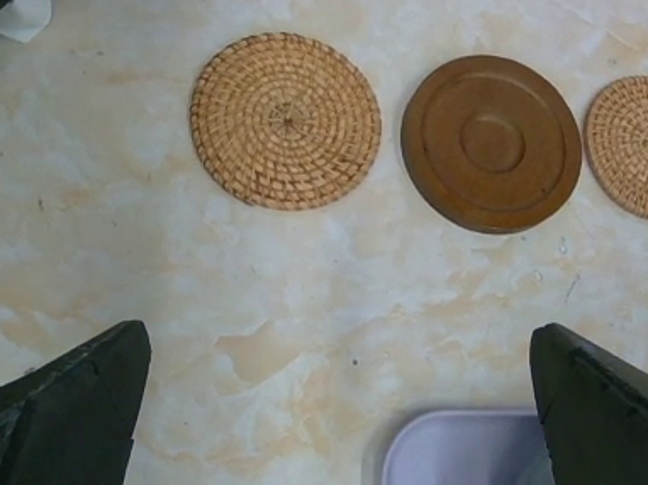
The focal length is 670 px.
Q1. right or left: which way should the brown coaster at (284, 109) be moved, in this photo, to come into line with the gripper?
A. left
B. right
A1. B.

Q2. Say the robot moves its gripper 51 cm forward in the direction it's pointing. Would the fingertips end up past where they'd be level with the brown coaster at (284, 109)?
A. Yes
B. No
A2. A.

